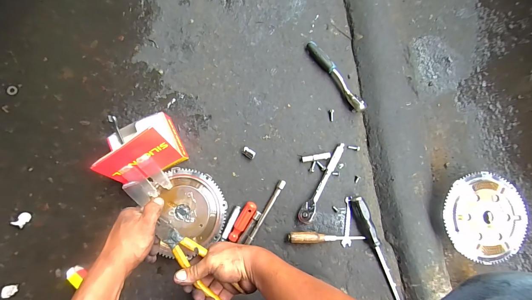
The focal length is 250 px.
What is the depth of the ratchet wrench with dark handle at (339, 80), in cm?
59.9
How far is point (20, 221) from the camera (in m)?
0.529
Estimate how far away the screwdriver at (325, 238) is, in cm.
55.9
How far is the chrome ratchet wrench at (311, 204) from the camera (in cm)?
56.9
